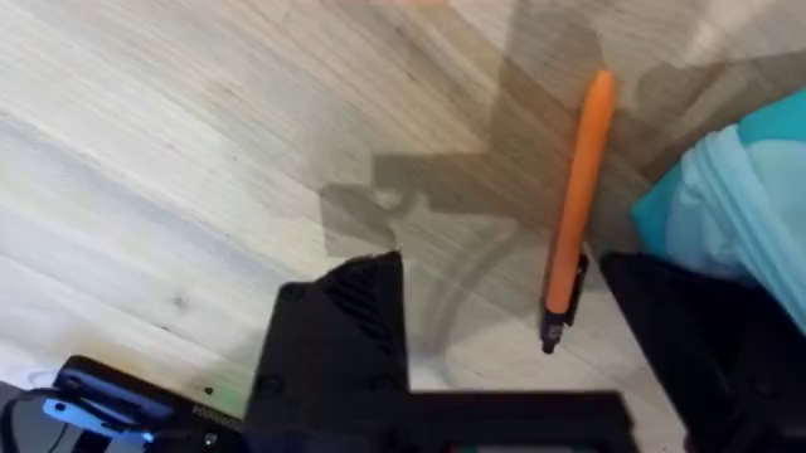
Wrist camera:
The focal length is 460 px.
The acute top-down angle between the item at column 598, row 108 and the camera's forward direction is 9 degrees.
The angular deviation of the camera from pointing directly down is 37 degrees.
